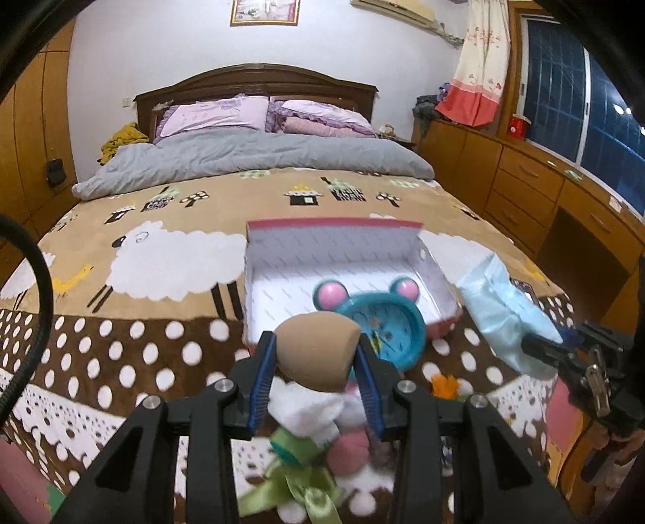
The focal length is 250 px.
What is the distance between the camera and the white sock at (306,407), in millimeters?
177 millimeters.
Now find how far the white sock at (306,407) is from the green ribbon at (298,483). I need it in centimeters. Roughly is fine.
9 centimeters.
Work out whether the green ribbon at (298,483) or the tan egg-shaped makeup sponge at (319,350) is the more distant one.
The green ribbon.
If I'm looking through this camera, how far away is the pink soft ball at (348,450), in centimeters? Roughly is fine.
18 centimeters.
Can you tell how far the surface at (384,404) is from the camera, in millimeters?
70 millimeters.
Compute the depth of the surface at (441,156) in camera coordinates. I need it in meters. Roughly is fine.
1.70 meters.
